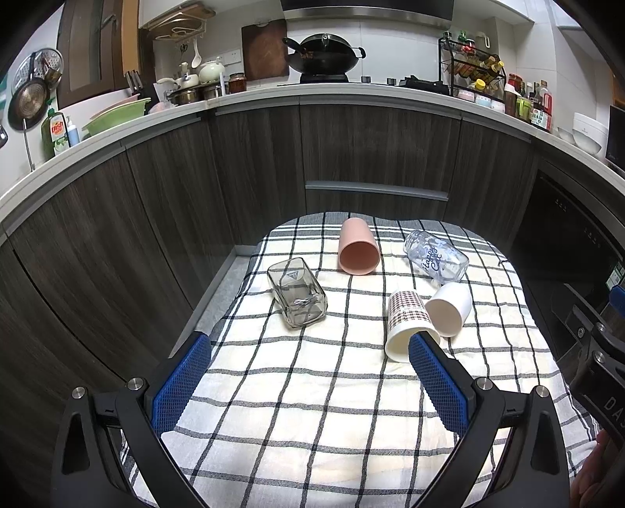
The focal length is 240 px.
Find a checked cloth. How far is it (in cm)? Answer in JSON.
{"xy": [313, 391], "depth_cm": 27.5}
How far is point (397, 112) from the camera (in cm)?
67.8
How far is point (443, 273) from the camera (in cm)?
37.2
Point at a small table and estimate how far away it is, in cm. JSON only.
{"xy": [260, 390], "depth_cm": 27.5}
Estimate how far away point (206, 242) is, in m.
0.94
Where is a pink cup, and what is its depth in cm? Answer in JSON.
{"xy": [358, 252], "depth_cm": 44.6}
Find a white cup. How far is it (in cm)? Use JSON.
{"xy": [449, 309], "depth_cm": 29.2}
